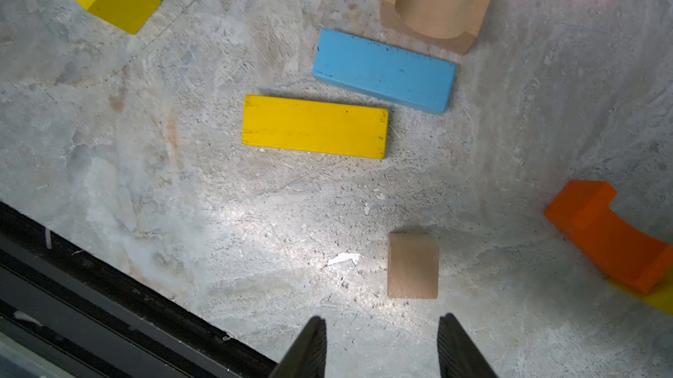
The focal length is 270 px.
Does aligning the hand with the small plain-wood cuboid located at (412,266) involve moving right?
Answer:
yes
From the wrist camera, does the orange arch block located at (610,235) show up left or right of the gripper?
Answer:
The answer is right.
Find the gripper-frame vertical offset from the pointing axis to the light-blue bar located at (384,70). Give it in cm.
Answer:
For the arm to point straight at the light-blue bar located at (384,70), its up/down shift in the gripper's own frame is 7.0 centimetres up.
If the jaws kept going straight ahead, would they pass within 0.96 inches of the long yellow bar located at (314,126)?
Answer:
no
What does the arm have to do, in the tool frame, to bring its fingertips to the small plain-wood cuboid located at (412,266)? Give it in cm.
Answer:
You'd move 2.2 centimetres to the right, 2.4 centimetres down and 5.5 centimetres forward.
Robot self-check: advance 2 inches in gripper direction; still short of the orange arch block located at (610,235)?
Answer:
yes
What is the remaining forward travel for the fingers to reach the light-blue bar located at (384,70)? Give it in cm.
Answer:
Looks like 11.5 centimetres.
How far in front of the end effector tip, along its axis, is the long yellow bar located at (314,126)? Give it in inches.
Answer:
It's 4.0 inches.
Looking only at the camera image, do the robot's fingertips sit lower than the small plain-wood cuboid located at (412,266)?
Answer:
Yes.
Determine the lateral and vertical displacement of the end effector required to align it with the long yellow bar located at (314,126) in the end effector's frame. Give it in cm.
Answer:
To center the long yellow bar located at (314,126) on the tool axis, the gripper moves 3.8 centimetres to the left and 4.0 centimetres up.
